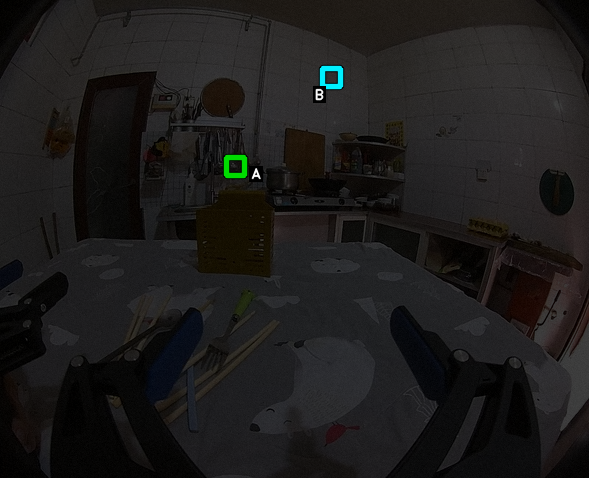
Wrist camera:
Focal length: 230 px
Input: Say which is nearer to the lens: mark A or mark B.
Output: mark A
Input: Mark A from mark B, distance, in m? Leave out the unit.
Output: 1.48
